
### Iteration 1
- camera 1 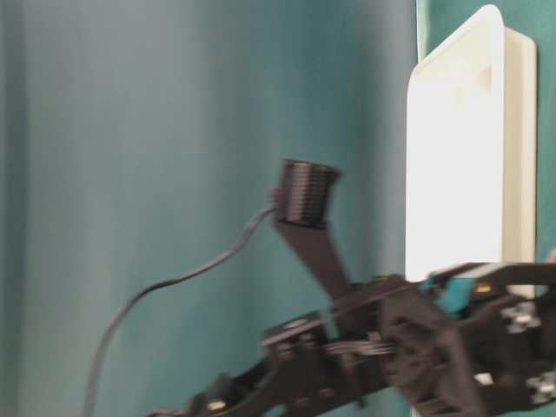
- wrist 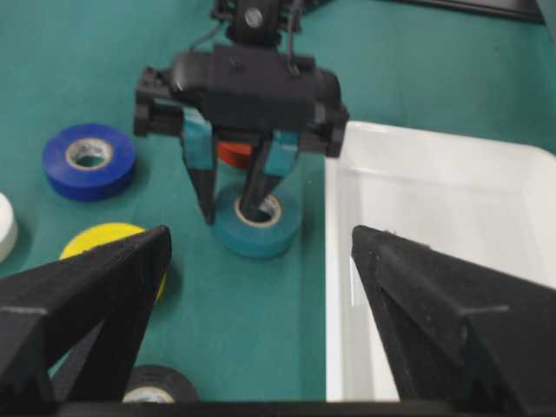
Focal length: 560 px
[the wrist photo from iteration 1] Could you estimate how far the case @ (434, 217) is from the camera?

48.4 cm.

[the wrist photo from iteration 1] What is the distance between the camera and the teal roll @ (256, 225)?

41.8 cm.


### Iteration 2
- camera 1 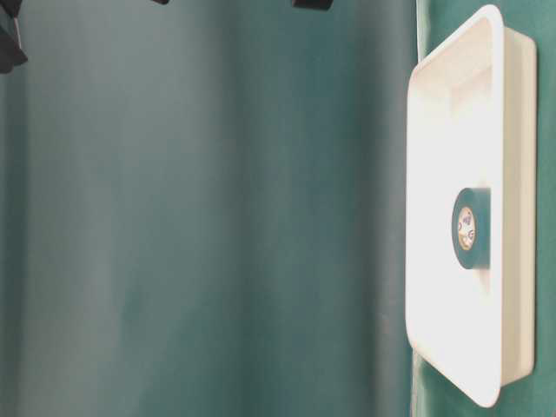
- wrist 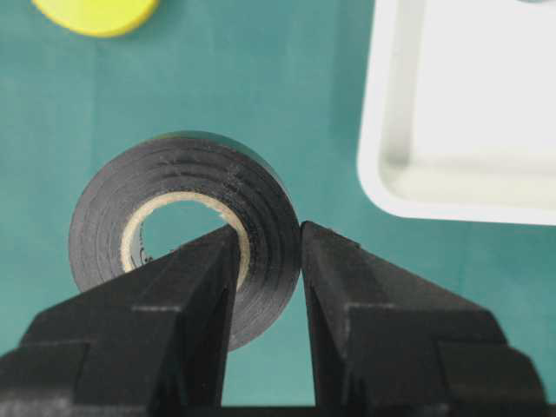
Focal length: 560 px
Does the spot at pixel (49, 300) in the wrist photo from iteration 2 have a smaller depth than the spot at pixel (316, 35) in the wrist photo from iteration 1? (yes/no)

Yes.

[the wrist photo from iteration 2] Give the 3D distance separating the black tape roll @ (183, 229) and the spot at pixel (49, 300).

9.1 cm.

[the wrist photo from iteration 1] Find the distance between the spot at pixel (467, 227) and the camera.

48.4 cm.

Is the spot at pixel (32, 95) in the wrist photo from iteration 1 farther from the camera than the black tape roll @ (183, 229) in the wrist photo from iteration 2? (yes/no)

Yes.

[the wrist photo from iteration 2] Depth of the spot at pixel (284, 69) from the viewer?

32.6 cm.

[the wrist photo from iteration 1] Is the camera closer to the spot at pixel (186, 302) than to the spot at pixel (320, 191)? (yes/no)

Yes.

